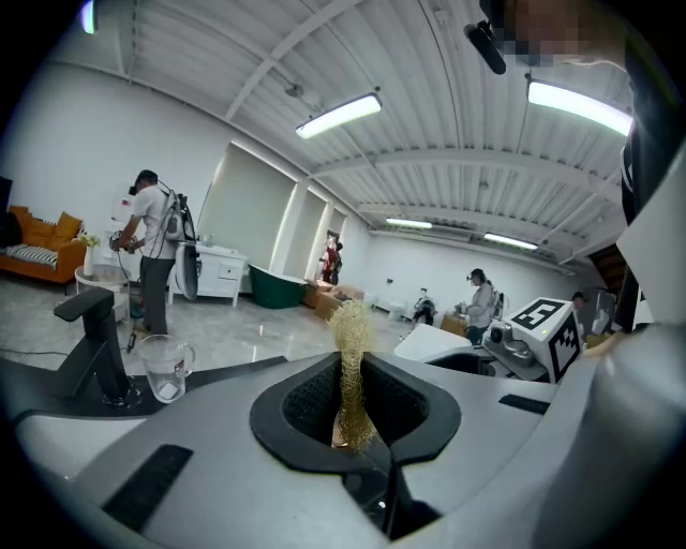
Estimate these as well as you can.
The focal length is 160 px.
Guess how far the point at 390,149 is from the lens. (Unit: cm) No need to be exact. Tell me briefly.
From the lens, the point at 390,149 is about 204 cm away.

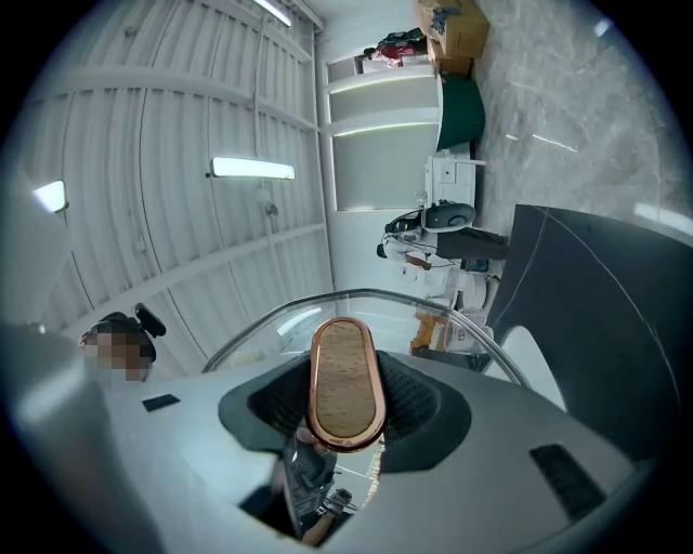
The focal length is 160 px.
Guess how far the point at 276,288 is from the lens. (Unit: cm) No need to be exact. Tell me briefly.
From the lens, the point at 276,288 is about 244 cm away.

